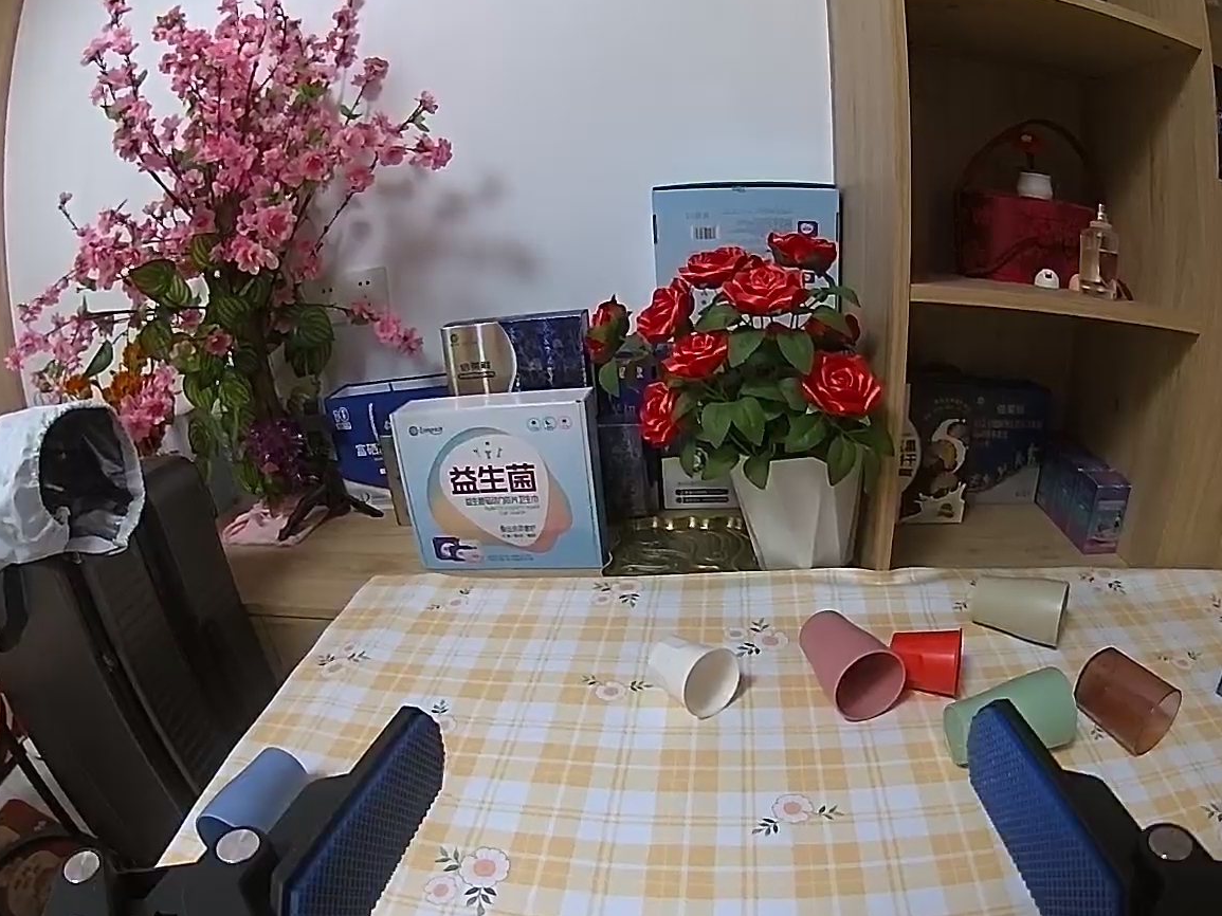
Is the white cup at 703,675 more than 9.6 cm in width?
no
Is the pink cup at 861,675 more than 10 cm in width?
no
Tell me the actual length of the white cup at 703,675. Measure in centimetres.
8.4
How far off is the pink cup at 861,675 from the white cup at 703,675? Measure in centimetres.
14.9
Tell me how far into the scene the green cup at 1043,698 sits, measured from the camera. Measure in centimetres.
46.8
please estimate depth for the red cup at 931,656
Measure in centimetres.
55.6
